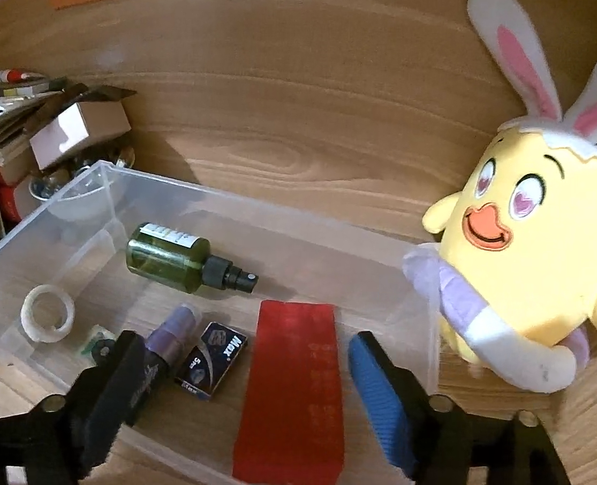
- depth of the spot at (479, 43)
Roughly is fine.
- Approximately 20cm
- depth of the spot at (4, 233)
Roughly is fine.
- Approximately 24cm
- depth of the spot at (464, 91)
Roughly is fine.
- Approximately 23cm
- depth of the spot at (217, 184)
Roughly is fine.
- Approximately 32cm
